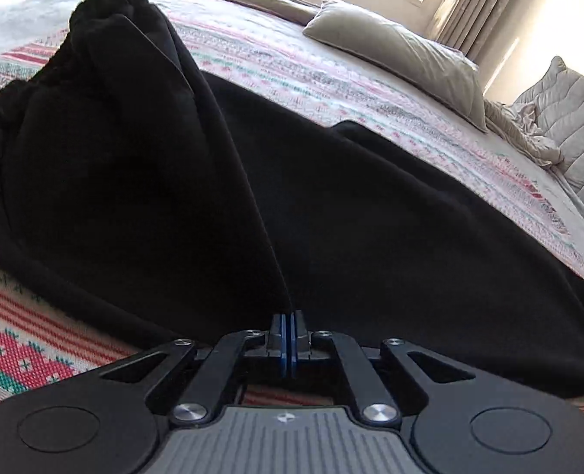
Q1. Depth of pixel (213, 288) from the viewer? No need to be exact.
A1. Around 15 centimetres

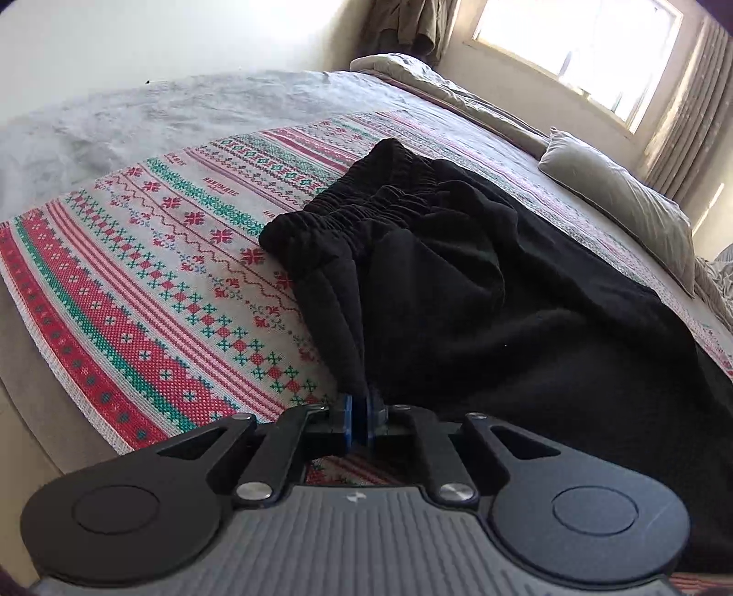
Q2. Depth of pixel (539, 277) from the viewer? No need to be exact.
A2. Around 27 centimetres

